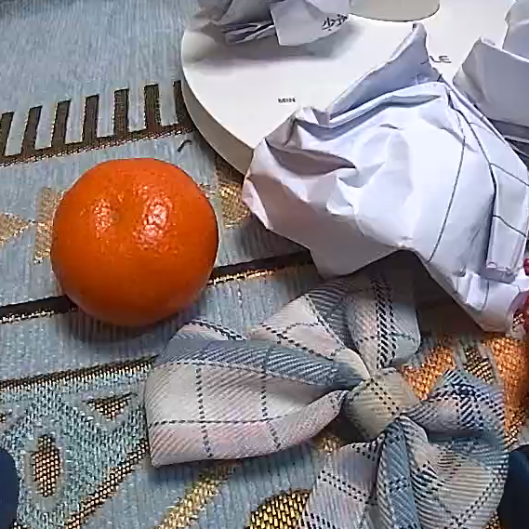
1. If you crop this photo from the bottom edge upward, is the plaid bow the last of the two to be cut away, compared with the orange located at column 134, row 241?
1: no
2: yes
1
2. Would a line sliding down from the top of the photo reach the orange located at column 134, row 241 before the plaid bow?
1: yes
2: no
1
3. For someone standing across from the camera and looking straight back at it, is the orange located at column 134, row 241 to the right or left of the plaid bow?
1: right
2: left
1
